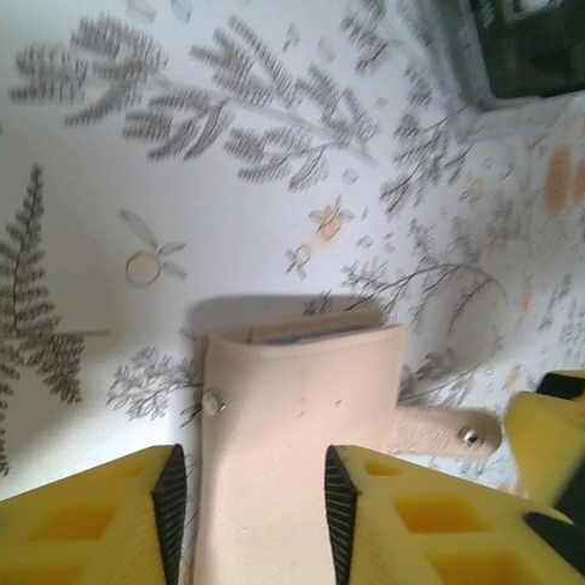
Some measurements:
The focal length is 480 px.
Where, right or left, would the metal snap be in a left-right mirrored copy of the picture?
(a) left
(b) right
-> a
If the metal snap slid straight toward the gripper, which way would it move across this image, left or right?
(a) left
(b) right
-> a
